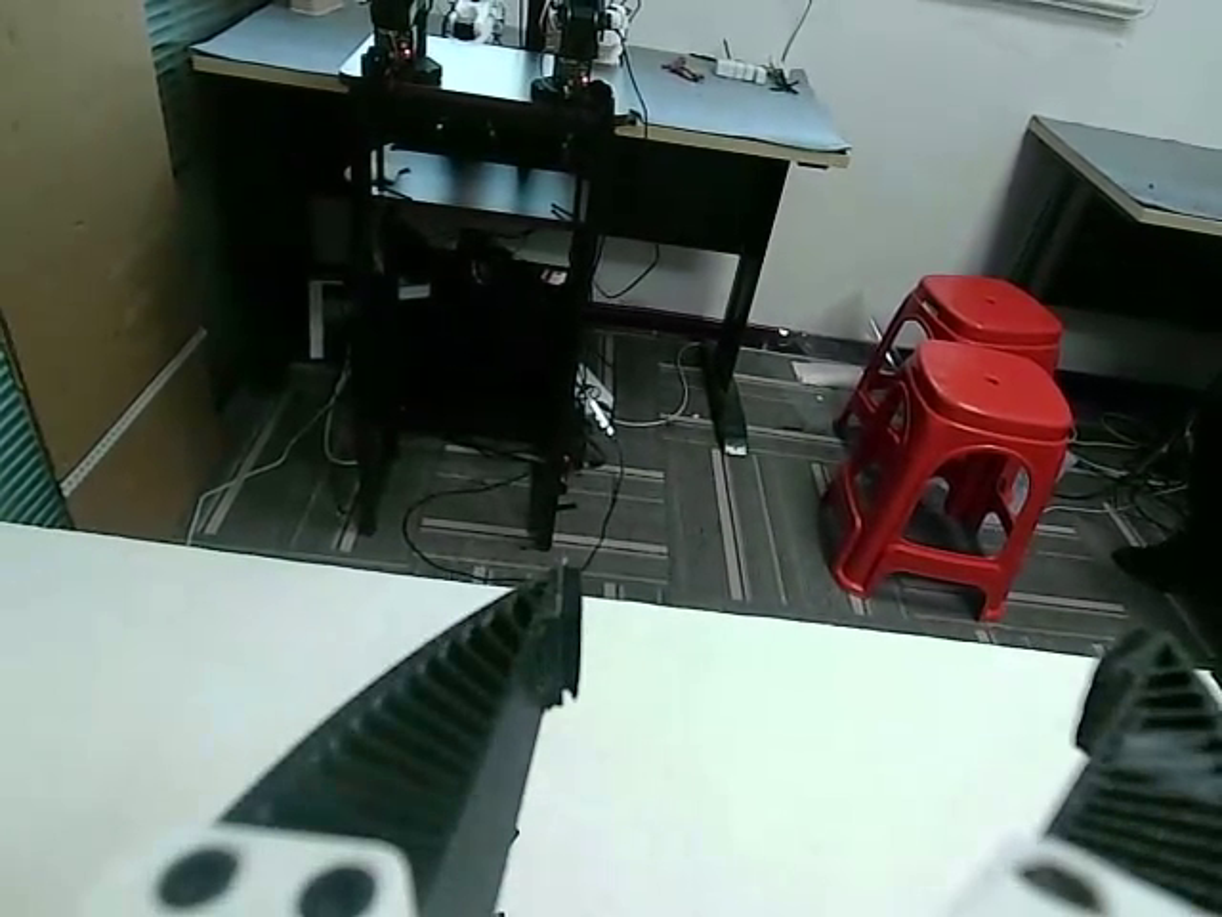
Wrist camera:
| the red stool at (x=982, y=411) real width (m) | 0.39 |
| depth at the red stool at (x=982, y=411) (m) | 1.52 |
